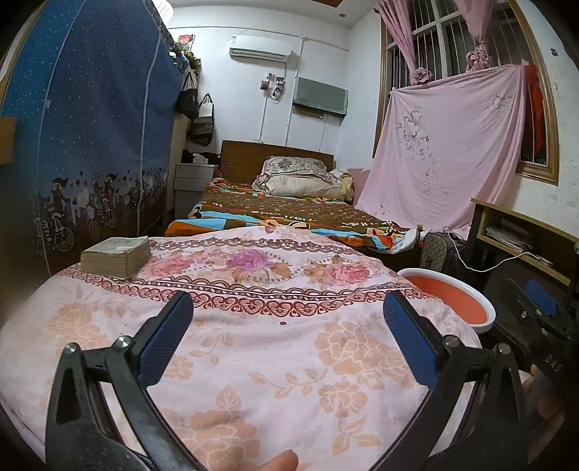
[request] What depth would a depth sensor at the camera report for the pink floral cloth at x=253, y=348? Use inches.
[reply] It's roughly 7.0 inches from the lens.
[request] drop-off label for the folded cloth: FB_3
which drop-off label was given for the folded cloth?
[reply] FB_3
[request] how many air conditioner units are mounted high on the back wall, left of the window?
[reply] one
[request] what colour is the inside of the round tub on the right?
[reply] orange
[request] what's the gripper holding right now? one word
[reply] nothing
